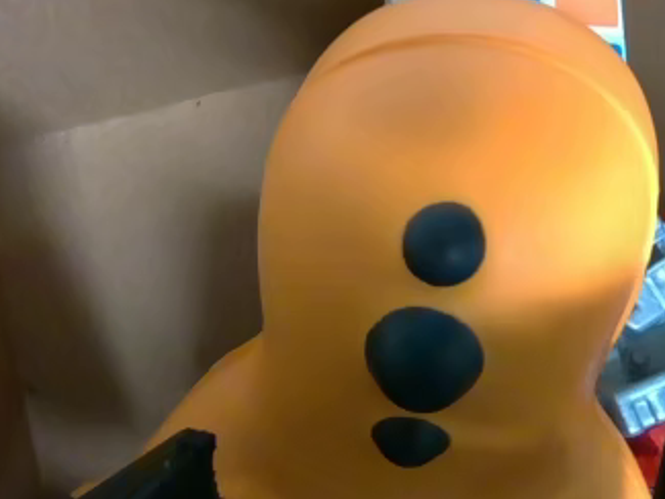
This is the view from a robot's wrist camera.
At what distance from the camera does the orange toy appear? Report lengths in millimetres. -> 91 mm
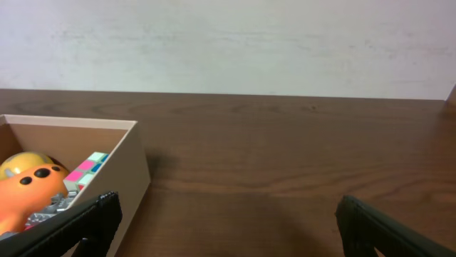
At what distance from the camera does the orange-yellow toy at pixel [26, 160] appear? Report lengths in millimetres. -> 293 mm
